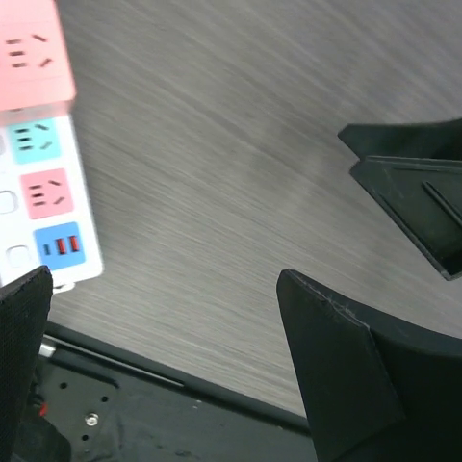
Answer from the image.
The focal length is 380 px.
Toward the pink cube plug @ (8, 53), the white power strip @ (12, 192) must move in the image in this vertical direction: up.
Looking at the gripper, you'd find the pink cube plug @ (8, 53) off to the left in this shot.
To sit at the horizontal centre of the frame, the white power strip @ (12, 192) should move right.
